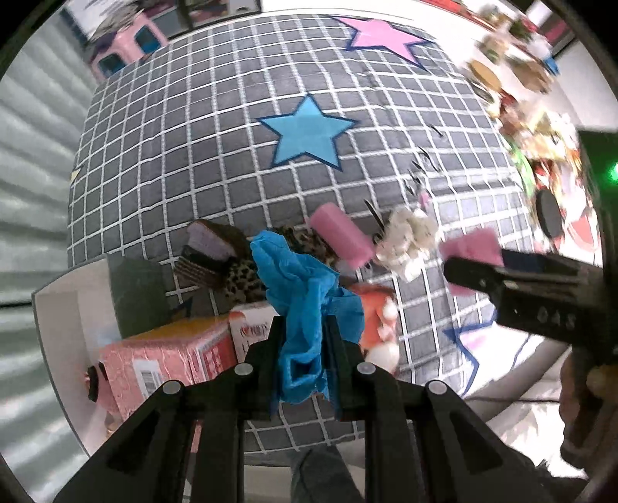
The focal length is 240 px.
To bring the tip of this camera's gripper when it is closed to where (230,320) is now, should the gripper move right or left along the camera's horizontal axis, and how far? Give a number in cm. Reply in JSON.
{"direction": "left", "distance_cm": 6.6}

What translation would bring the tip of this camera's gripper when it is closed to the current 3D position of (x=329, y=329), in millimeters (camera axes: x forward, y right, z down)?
(-33, 11, -7)

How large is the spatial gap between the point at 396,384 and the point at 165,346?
0.400ft

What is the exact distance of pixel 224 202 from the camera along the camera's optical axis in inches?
10.46

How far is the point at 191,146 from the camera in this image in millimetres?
268

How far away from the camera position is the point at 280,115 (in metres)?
0.275

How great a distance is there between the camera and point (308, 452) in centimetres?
24.2

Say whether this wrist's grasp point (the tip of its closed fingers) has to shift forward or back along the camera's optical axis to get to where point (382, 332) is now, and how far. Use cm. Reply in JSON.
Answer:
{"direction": "forward", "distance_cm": 6.9}

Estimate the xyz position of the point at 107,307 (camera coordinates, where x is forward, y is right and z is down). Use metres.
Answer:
(0.156, -0.177, 0.039)

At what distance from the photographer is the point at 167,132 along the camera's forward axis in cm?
26.7

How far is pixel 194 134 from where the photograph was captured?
268 mm

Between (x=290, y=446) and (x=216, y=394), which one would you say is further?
(x=290, y=446)

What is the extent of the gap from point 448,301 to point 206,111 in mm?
428

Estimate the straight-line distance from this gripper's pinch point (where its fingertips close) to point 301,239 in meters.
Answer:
0.114

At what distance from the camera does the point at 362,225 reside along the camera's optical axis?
0.270 meters

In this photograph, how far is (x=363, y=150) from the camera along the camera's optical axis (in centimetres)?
27.6

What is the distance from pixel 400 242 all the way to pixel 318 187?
0.115 m

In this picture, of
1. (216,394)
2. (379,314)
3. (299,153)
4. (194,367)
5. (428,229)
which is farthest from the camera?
(299,153)

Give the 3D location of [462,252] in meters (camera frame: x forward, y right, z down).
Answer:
(0.141, 0.113, -0.008)

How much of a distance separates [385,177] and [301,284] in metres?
0.237

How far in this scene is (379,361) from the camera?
0.648 ft

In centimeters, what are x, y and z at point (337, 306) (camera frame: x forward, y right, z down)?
(11.8, 1.7, 2.2)

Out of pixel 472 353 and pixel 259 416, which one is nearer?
pixel 259 416

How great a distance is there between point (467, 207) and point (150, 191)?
0.444 m

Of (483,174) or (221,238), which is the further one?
(483,174)

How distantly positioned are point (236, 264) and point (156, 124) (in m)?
0.268

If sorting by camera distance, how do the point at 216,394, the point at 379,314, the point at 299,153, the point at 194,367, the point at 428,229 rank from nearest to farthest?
1. the point at 216,394
2. the point at 194,367
3. the point at 379,314
4. the point at 428,229
5. the point at 299,153
